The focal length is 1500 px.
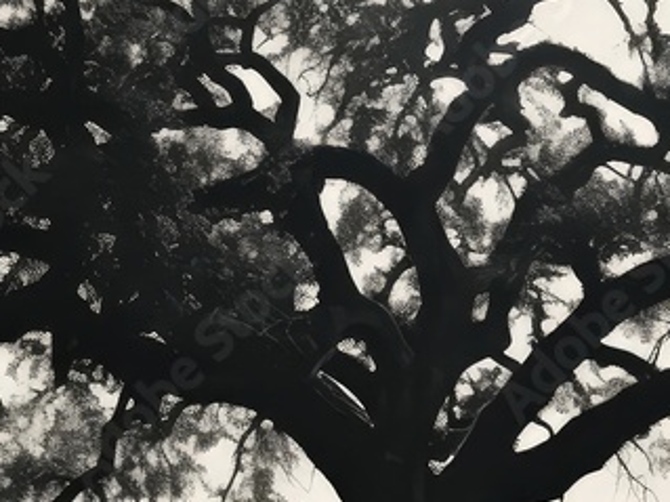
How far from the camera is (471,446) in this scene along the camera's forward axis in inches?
718

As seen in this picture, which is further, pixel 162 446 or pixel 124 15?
pixel 162 446

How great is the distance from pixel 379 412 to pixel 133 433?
4.81 metres

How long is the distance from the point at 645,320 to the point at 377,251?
4029 mm

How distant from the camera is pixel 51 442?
21.8 metres

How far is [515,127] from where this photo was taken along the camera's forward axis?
1948cm

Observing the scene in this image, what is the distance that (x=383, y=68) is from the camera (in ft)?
62.9

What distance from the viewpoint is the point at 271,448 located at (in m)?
22.9

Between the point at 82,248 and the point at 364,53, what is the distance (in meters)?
5.33

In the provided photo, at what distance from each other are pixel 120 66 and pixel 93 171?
2189 mm

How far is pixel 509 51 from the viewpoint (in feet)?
62.8

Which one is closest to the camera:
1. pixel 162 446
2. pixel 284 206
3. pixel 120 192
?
pixel 120 192

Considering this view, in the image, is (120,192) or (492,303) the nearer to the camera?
(120,192)

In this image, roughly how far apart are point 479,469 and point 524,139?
4.73m

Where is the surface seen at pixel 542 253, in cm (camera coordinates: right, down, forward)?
(264, 3, 1890)

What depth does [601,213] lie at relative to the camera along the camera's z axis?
61.2 ft

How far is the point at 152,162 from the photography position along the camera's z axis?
1539 cm

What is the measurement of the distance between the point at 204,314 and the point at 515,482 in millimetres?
4402

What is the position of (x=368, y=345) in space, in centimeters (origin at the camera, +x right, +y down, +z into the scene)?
(43, 120, 1903)

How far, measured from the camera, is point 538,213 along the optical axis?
18.8 meters

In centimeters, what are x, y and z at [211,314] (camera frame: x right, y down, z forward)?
(-132, 67, 1610)

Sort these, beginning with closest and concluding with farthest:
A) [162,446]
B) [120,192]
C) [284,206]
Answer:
[120,192], [284,206], [162,446]

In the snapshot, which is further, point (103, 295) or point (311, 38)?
point (311, 38)
